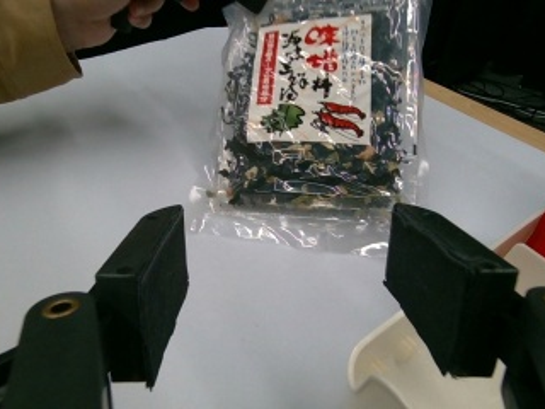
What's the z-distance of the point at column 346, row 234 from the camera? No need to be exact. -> Estimated at 30 centimeters.
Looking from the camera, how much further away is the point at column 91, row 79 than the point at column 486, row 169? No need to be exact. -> Close to 11 centimeters.
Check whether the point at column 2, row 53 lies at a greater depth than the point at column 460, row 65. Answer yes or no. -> no
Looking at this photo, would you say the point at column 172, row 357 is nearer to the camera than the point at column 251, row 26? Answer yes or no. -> yes
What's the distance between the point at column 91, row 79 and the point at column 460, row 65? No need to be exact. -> About 174 centimeters apart.
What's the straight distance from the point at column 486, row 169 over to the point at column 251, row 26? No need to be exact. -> Somewhere around 26 centimeters.
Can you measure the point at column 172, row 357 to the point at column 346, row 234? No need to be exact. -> roughly 16 centimeters
